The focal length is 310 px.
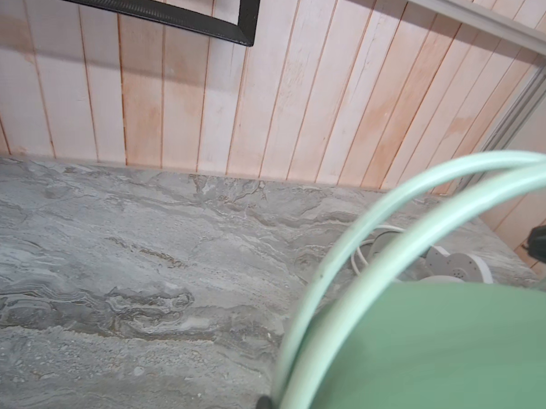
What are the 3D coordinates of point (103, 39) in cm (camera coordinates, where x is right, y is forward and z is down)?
(-26.8, 52.1, -24.2)

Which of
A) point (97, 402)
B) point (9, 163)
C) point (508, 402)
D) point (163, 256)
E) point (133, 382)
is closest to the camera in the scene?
point (508, 402)

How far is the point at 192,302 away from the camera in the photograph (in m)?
0.406

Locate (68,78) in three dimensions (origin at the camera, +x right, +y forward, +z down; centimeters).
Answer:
(-33.6, 53.5, -19.1)

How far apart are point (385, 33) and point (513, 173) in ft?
2.182

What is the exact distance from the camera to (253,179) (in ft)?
2.215

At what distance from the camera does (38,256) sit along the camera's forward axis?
40.5 cm

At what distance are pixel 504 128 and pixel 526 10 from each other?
0.838ft

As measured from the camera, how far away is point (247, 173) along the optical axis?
71.8cm

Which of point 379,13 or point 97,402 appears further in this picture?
point 379,13

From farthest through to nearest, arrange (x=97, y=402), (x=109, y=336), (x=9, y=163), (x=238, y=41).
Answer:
(x=9, y=163) > (x=238, y=41) > (x=109, y=336) > (x=97, y=402)

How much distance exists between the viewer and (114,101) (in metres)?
0.571

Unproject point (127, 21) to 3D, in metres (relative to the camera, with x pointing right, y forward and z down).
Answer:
(-0.227, 0.517, -0.266)

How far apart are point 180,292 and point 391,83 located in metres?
0.593

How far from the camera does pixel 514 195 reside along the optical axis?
0.202ft

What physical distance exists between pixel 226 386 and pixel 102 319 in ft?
0.544

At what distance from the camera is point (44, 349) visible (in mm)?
319

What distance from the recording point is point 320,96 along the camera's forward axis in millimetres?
664

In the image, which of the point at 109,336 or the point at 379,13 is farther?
the point at 379,13

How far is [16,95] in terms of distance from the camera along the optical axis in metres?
0.529

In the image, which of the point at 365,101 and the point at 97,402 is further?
the point at 365,101

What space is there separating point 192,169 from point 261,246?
10.18 inches

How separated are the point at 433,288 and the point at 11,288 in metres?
0.458
